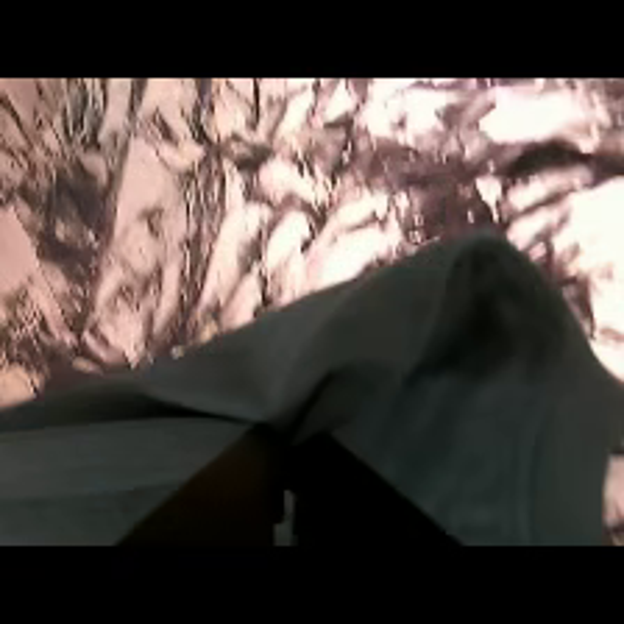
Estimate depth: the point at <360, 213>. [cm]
23.1 centimeters
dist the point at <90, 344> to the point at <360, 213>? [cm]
14.8 centimeters
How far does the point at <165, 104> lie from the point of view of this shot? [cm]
25.8 centimeters
